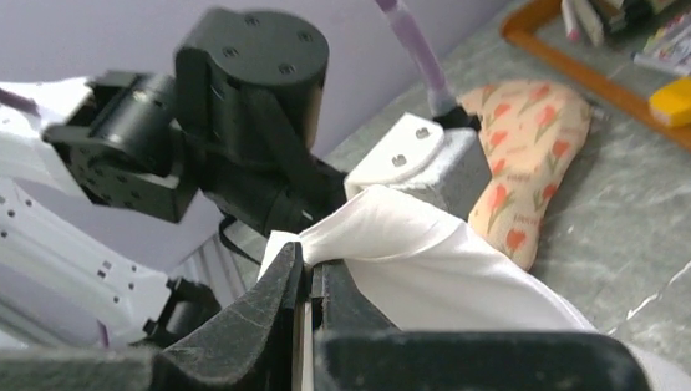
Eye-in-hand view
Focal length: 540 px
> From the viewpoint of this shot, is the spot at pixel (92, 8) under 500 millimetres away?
No.
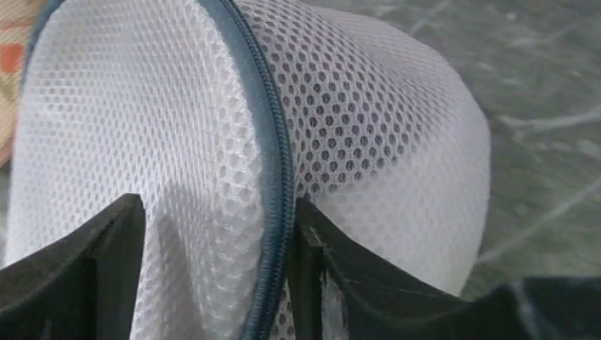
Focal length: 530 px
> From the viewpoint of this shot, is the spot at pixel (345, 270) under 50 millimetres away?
No.
